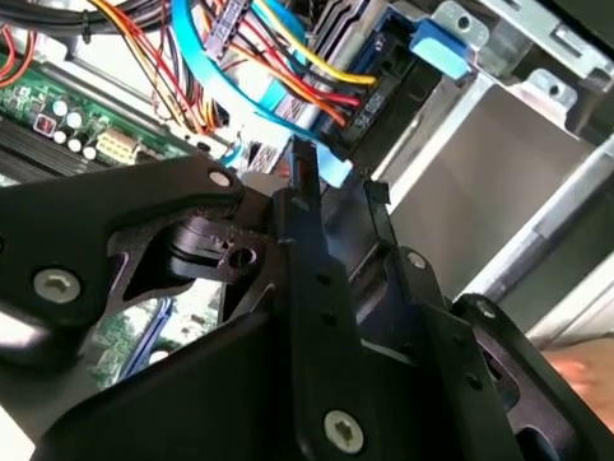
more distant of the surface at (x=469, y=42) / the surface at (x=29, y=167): The surface at (x=29, y=167)
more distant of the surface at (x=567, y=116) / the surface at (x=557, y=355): The surface at (x=557, y=355)
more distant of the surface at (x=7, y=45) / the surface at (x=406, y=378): The surface at (x=7, y=45)
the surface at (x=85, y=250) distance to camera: 7.4 centimetres
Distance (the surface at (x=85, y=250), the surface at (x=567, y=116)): 14.4 centimetres
